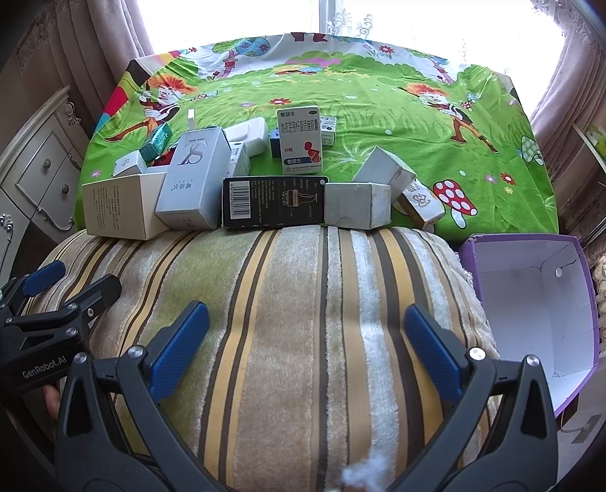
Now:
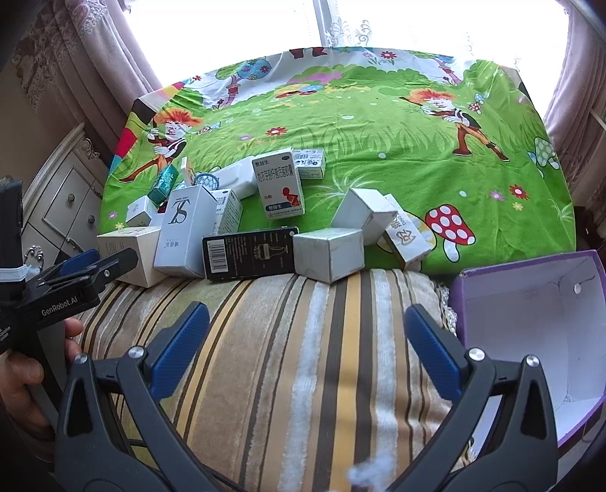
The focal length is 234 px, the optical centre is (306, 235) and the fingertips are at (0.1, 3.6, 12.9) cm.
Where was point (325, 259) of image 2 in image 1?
[366, 204]
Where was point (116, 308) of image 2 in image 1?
[104, 270]
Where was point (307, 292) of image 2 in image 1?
[345, 238]
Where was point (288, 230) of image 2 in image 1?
[319, 178]
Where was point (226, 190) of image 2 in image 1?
[238, 143]
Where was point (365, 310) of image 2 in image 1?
[407, 255]
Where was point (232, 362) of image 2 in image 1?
[281, 313]
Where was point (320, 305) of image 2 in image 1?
[365, 249]
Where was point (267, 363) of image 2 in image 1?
[325, 309]
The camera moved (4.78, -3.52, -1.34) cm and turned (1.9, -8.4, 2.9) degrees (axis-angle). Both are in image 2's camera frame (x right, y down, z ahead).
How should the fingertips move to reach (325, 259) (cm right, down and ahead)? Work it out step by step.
Match in image 1: (366, 204)
Lens distortion: small
With the camera's turn undone = (366, 204) rotated by (-1.9, 8.4, -2.9) degrees = (402, 207)
Shift in x = 402 - 325 = 77 px
Pixels from centre = 402 - 306 = 96 px
Depth = (focal length × move right - pixels from centre × move ahead) / shift = (234 × 4.78 - 96 × (-1.34)) / 77 = (1118.52 - (-128.64)) / 77 = 1247.16 / 77 = 16.2 cm
Right of the camera = (x - centre x) × depth / focal length = (325 - 306) × 16.2 / 234 = 1.3 cm
Down from the camera = (y - centre y) × depth / focal length = (259 - 235) × 16.2 / 234 = 1.7 cm
Offset = (right, down, depth) - fingertips = (1.3, 1.7, 16.2) - (0.1, 3.6, 12.9) = (1.2, -1.9, 3.3) cm
Between the fingers? no
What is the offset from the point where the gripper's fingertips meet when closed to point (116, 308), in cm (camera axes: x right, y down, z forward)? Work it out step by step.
Match in image 1: (104, 270)
Lens distortion: too large to triangulate
Depth ≈ 16.0 cm
Right of the camera ≈ -18.2 cm
Down from the camera ≈ 7.0 cm
Offset = (right, down, depth) - fingertips = (-18.2, 7.0, 16.0) - (0.1, 3.6, 12.9) = (-18.3, 3.4, 3.1) cm
Between the fingers? no
